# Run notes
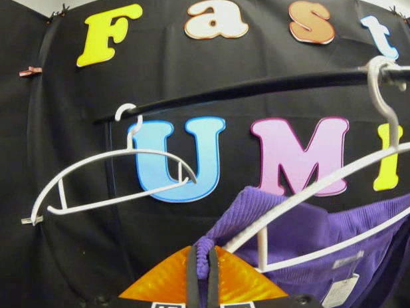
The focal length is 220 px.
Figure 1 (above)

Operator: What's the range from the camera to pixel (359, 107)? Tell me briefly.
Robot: The distance from the camera to pixel (359, 107) is 24.2 in.
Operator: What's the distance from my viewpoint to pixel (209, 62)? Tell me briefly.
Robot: Pixel (209, 62) appears at a camera distance of 25.9 in.
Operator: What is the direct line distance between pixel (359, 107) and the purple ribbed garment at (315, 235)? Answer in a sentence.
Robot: The Euclidean distance from pixel (359, 107) to the purple ribbed garment at (315, 235) measures 27.5 in.
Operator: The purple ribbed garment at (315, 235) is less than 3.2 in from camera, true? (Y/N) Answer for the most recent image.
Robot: N
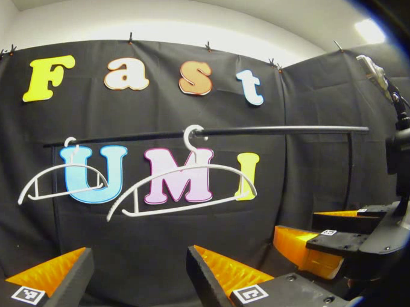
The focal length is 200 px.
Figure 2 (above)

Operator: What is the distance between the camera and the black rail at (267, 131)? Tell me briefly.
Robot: The depth of the black rail at (267, 131) is 15.2 in.
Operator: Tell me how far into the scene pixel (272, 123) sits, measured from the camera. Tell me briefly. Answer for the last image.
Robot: The image puts pixel (272, 123) at a depth of 47.8 in.
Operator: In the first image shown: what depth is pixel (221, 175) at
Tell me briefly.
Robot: By my estimate, pixel (221, 175) is 26.6 in from the camera.
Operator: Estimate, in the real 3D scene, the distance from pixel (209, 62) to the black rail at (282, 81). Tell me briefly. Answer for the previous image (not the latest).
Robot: Straight-line distance, pixel (209, 62) to the black rail at (282, 81): 21.6 in.
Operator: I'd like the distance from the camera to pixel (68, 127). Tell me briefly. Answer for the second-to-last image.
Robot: Looking through the camera, pixel (68, 127) is about 27.4 in away.
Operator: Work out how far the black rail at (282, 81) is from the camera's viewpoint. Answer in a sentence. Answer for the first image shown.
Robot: The black rail at (282, 81) has a depth from the camera of 7.4 in.
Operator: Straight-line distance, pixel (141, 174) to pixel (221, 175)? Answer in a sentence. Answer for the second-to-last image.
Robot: Pixel (221, 175) lies at a distance from pixel (141, 174) of about 10.6 in.
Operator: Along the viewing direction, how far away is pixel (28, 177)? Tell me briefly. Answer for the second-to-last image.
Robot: The camera depth at pixel (28, 177) is 25.9 in.
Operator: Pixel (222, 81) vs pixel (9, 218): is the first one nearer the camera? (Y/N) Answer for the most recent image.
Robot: N
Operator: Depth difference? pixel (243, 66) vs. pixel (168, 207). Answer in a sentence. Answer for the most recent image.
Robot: Pixel (243, 66) is farther from the camera than pixel (168, 207) by 11.1 in.
